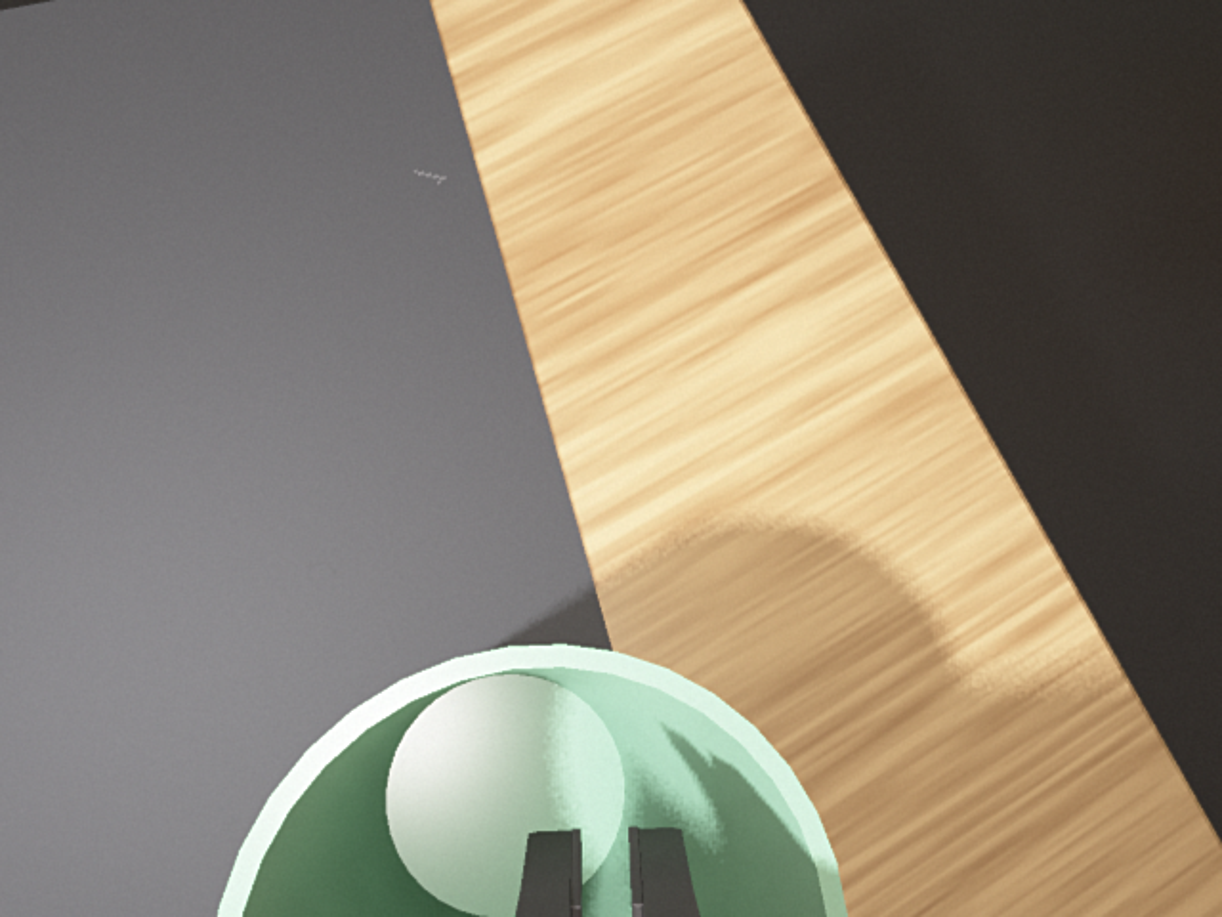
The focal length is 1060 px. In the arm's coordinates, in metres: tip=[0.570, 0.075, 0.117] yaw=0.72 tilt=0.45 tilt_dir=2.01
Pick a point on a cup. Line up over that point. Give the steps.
Cup: pixel (524, 778)
Going straight down, the gripper lands at: (542, 717)
Gap right in the picture ~ -0.005 m
Gap up in the picture ~ -0.013 m
Picture right, in the arm's axes = (cos(yaw), sin(yaw)) = (cos(0.72), sin(0.72)) = (0.752, 0.659)
Picture up, in the arm's axes = (-sin(yaw), cos(yaw)) = (-0.659, 0.752)
Move = gap right * picture right + gap up * picture up = -0.005 * (0.752, 0.659) + (-0.013) * (-0.659, 0.752) = (0.005, -0.013) m
Target = tip + move = (0.570, 0.075) + (0.005, -0.013) = (0.575, 0.062) m
Length of the move = sqrt(0.005**2 + (-0.013)**2) = 0.014 m
Lined up before the move (within 0.02 m)? 0.014 < 0.02, so yes
